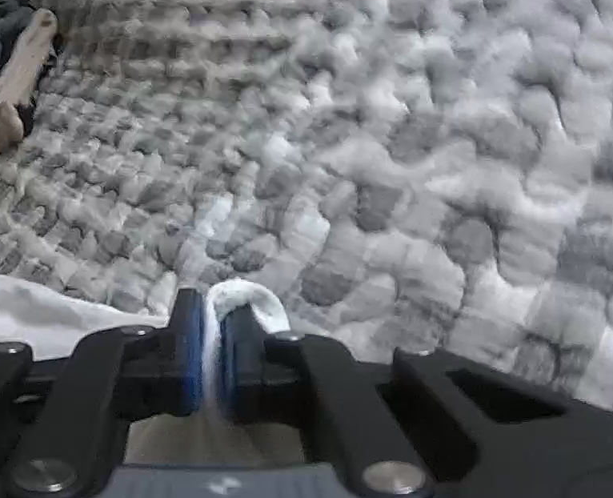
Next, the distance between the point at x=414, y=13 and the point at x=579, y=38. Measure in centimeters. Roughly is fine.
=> ~7cm
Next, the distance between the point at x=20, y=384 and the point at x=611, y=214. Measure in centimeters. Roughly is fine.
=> ~14cm
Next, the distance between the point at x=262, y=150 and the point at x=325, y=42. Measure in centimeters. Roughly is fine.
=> ~6cm
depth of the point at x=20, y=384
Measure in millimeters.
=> ~81mm
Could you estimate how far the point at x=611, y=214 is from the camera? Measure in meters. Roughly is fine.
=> ~0.15m
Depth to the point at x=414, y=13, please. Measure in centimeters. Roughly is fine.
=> ~23cm
